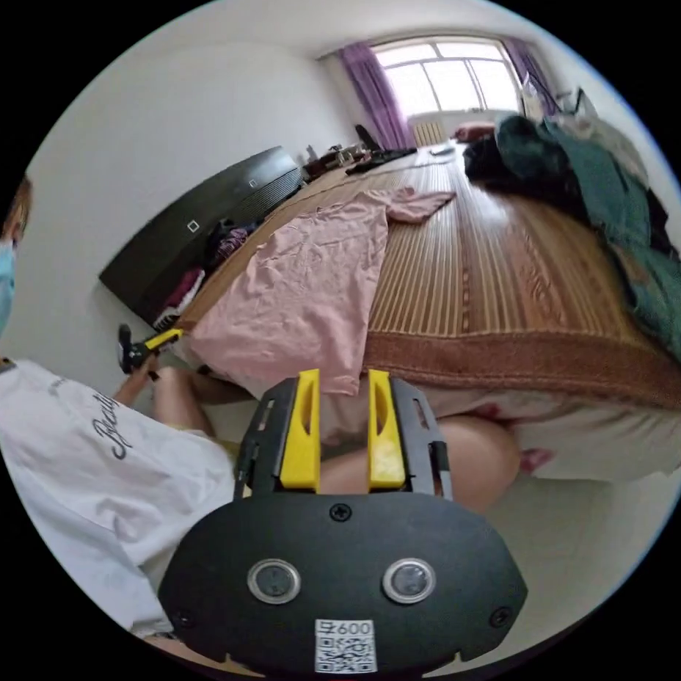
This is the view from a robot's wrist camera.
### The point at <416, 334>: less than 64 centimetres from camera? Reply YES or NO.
YES.

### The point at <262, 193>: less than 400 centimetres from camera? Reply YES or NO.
YES.

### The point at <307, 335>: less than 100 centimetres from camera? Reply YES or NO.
YES.

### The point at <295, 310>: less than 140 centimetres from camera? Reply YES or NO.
YES.

